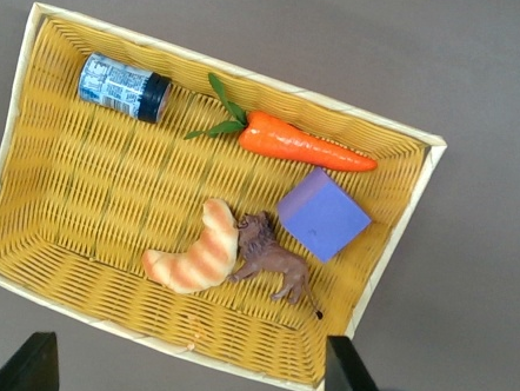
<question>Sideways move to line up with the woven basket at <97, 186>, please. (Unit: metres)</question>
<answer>0.128 metres to the left</answer>
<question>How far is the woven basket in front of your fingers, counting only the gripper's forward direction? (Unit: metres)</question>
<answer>~0.340 metres</answer>
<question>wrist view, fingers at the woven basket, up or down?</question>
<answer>up</answer>
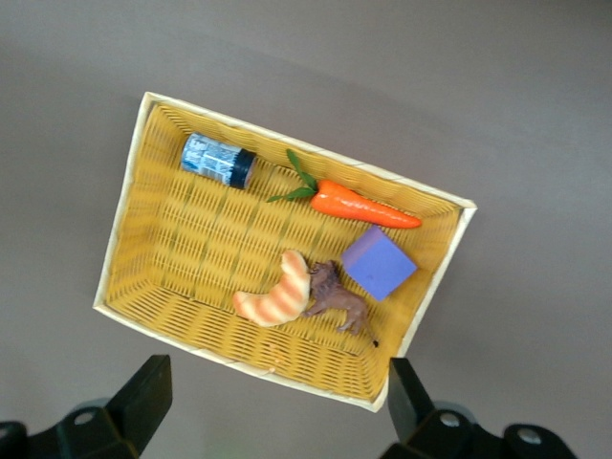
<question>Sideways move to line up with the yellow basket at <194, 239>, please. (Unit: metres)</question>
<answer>0.140 metres to the left</answer>
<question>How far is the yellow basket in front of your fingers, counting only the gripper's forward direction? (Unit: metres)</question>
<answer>~0.341 metres</answer>
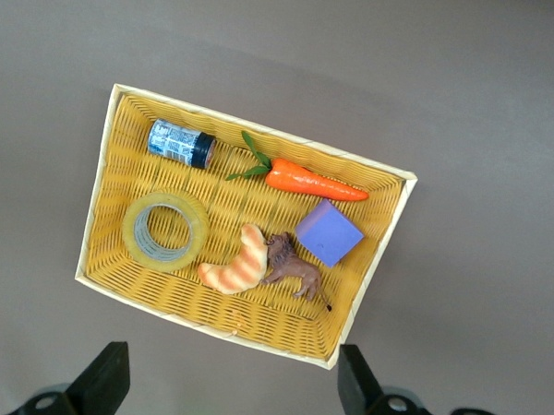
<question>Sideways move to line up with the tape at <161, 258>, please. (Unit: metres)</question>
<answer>0.126 metres to the left</answer>
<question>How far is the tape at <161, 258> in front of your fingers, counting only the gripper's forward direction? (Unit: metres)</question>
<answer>~0.339 metres</answer>
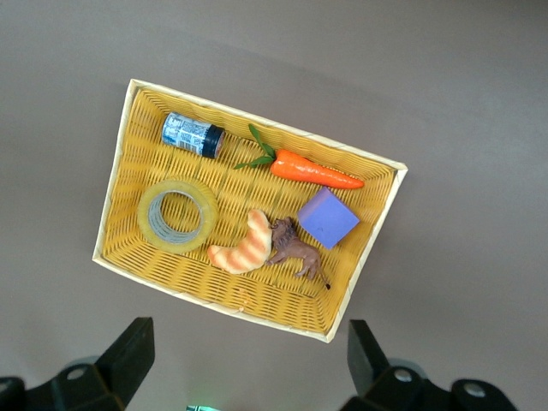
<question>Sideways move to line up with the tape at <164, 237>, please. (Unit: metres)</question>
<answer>0.156 metres to the left</answer>
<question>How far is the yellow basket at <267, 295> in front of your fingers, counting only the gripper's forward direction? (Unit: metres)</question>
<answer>~0.364 metres</answer>
